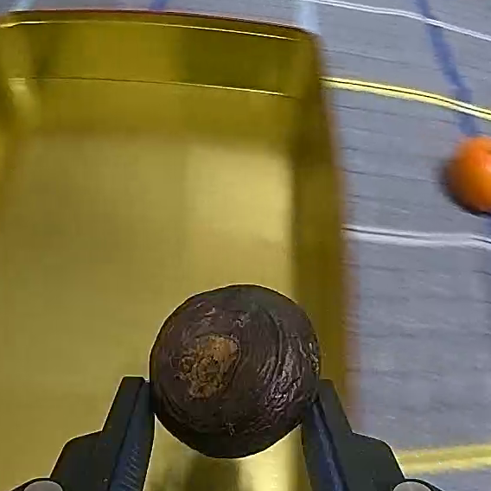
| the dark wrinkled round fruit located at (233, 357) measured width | 3.8 cm |
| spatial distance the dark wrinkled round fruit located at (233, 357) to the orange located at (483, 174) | 19.7 cm |
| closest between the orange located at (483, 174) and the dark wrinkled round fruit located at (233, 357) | the dark wrinkled round fruit |
